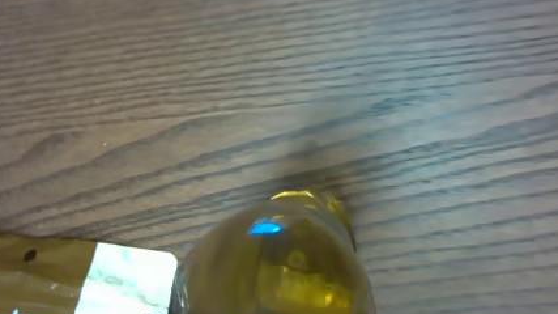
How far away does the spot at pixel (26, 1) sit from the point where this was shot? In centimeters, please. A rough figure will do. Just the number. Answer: 24
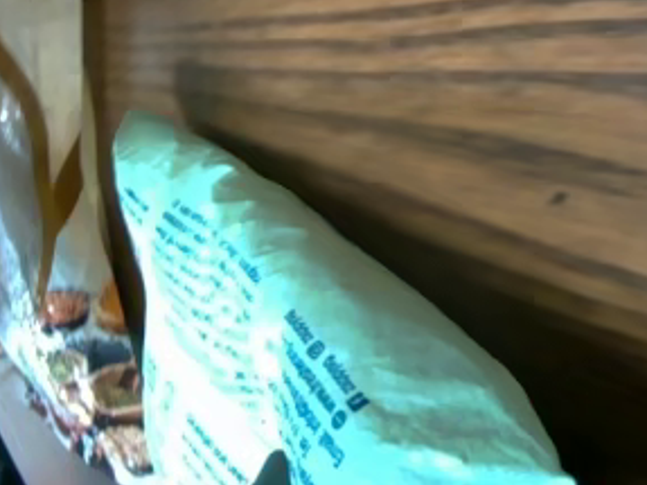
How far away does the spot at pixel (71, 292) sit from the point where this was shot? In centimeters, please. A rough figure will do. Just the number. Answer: 21
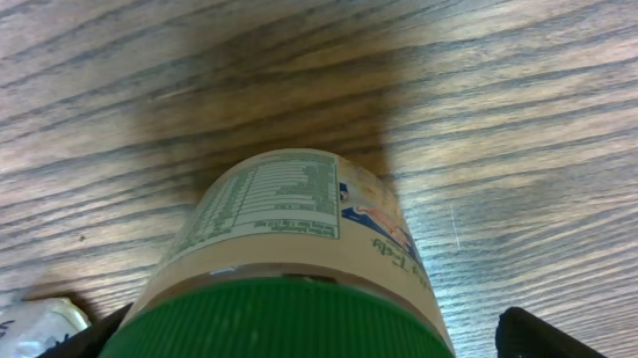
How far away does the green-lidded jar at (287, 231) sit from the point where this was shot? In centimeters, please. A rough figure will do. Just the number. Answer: 7
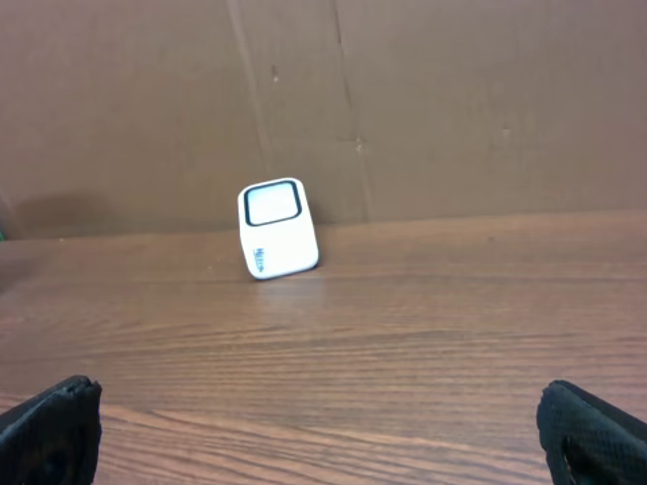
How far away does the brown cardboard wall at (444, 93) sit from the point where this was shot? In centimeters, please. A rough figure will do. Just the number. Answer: 54
